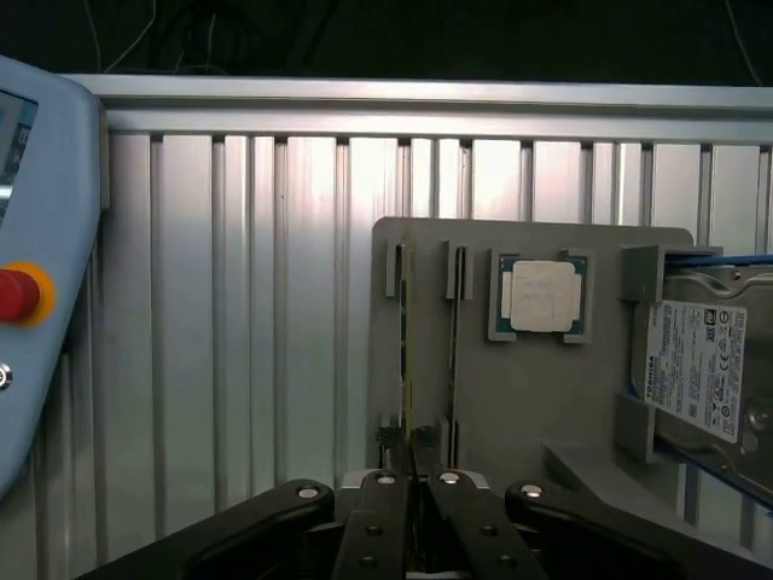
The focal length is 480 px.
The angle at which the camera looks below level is 88°.
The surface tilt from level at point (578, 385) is 0°.
